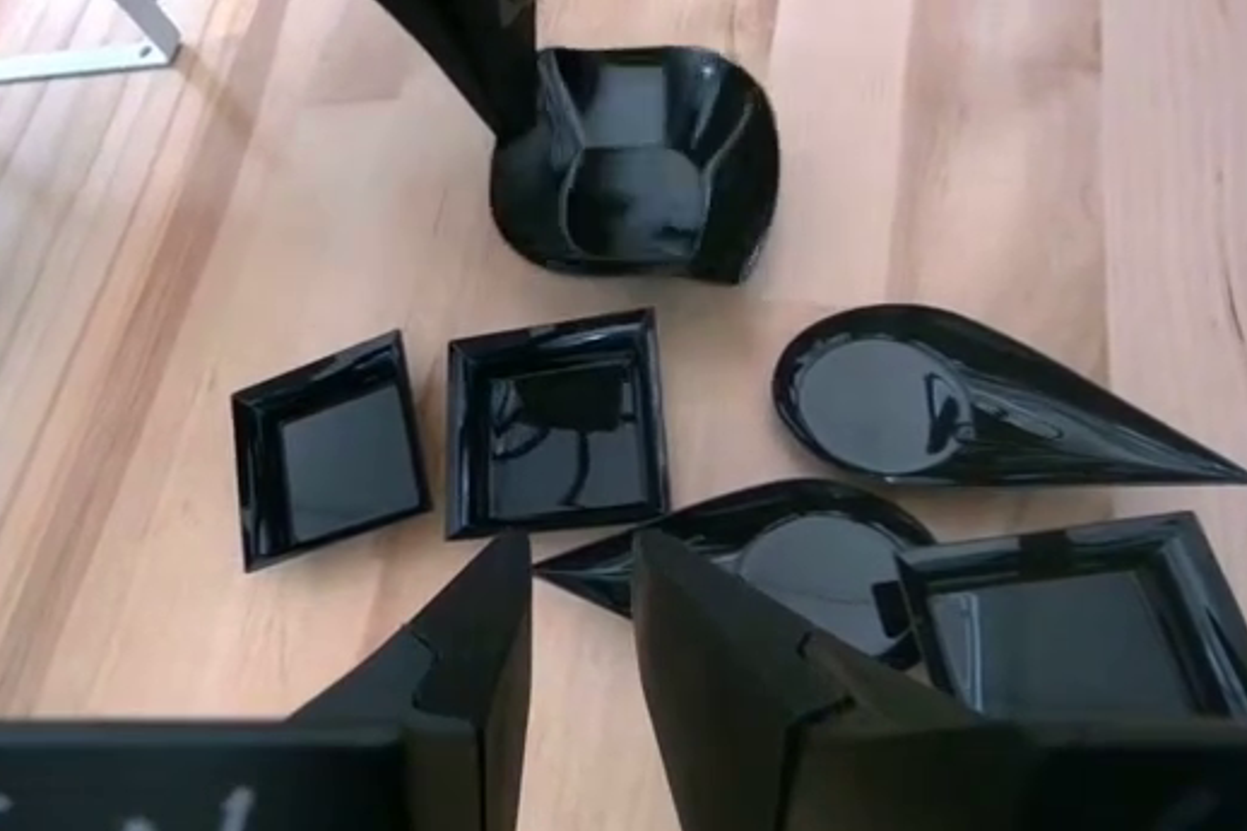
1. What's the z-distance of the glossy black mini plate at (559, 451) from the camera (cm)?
Roughly 22.2 cm.
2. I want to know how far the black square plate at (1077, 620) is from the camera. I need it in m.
Roughly 0.168 m.
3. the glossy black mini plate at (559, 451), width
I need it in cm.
Roughly 6.1 cm.
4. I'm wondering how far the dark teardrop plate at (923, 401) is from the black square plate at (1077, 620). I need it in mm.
Roughly 58 mm.
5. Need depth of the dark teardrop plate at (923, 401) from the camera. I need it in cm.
Roughly 18.8 cm.
